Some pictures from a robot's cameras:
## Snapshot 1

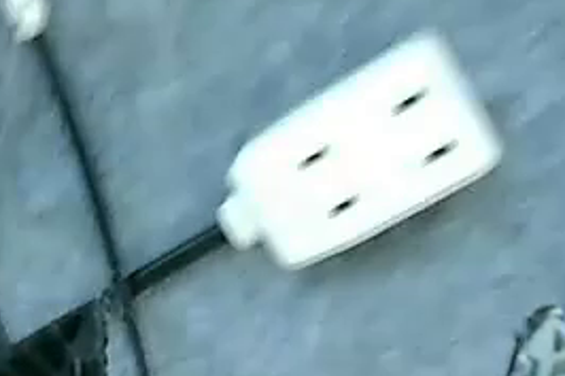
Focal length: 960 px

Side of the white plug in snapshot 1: right.
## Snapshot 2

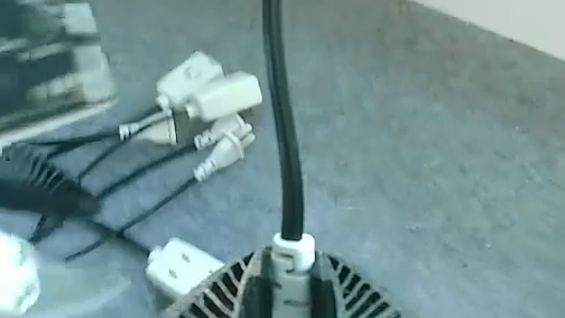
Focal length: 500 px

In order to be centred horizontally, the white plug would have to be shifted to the right.
